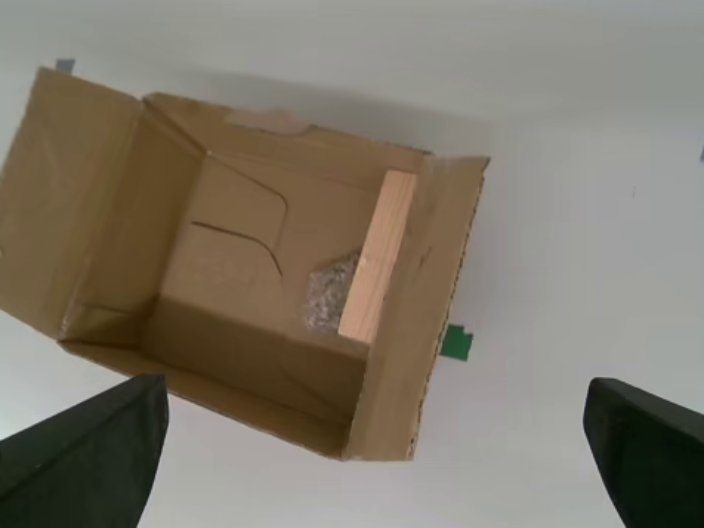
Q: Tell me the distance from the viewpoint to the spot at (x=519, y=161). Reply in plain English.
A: In camera coordinates, the spot at (x=519, y=161) has a depth of 47.0 centimetres.
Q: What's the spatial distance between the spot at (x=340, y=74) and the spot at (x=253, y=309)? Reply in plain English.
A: The estimated distance from the spot at (x=253, y=309) to the spot at (x=340, y=74) is 22.5 centimetres.
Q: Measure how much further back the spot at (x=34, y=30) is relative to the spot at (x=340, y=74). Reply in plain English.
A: The range offset of the spot at (x=34, y=30) beyond the spot at (x=340, y=74) is 10.9 centimetres.
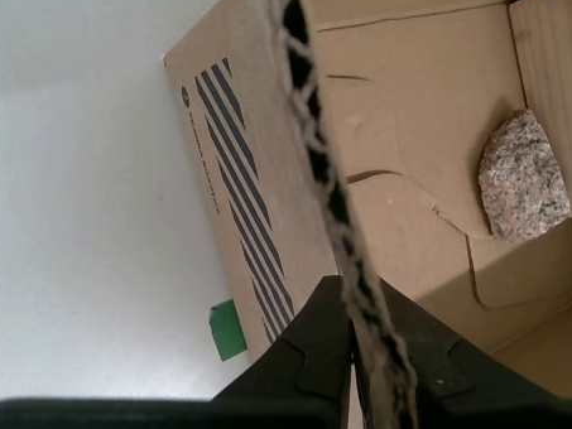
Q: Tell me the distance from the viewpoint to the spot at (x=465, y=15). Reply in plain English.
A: In camera coordinates, the spot at (x=465, y=15) has a depth of 25.8 centimetres.
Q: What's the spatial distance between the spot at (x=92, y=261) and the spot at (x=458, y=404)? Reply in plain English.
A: The estimated distance from the spot at (x=458, y=404) to the spot at (x=92, y=261) is 17.1 centimetres.
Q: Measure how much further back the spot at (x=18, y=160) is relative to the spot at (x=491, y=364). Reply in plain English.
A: The range offset of the spot at (x=18, y=160) beyond the spot at (x=491, y=364) is 11.7 centimetres.
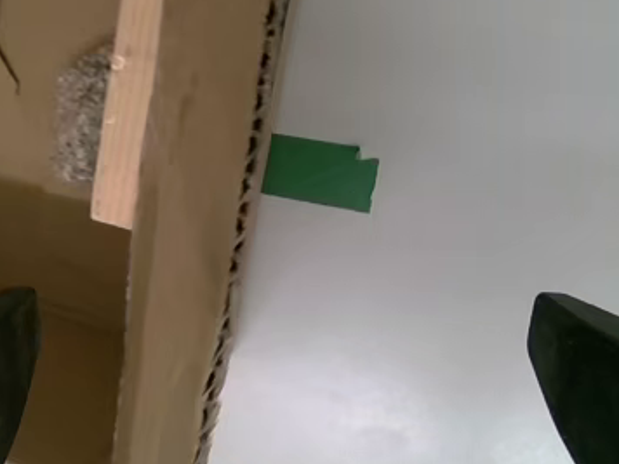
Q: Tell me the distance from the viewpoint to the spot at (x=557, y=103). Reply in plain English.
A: In camera coordinates, the spot at (x=557, y=103) has a depth of 26.0 centimetres.
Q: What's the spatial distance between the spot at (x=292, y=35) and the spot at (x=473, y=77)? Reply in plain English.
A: The estimated distance from the spot at (x=473, y=77) to the spot at (x=292, y=35) is 7.3 centimetres.
